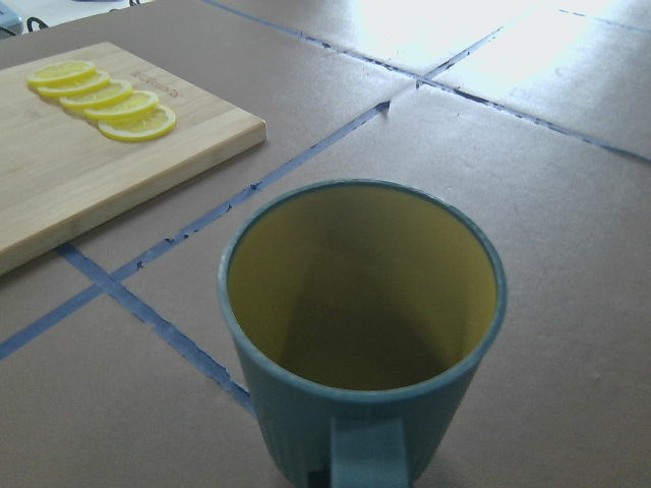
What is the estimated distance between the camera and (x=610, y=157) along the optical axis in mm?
425

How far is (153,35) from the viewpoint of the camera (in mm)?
565

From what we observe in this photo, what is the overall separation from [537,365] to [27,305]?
282 millimetres

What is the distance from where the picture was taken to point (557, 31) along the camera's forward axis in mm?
687

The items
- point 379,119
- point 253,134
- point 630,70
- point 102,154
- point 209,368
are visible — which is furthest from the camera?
point 630,70

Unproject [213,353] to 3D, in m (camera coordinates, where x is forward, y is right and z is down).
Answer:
(0.248, -0.059, 0.056)

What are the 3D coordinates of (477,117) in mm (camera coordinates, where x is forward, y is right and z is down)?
(465, 149, -127)

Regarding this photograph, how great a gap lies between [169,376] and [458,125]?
346mm

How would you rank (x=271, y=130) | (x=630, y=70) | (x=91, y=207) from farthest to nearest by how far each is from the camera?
1. (x=630, y=70)
2. (x=271, y=130)
3. (x=91, y=207)

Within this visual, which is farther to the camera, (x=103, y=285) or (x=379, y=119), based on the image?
(x=379, y=119)

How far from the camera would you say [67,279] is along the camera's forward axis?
0.916 ft

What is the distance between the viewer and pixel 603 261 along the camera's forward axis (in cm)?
32.0

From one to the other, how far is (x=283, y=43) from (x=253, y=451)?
0.50 meters

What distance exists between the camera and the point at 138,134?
0.37 m

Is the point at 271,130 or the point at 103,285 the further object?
the point at 271,130

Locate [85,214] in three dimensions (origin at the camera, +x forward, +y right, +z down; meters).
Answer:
(0.302, -0.153, -0.021)

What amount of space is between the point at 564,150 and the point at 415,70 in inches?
7.77

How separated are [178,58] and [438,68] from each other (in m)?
0.29

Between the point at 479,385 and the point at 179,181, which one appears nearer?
the point at 479,385

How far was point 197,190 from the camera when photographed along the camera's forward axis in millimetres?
350

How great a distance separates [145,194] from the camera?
0.33 m

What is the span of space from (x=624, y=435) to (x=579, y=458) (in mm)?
29

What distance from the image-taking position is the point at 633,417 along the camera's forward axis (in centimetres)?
23.5
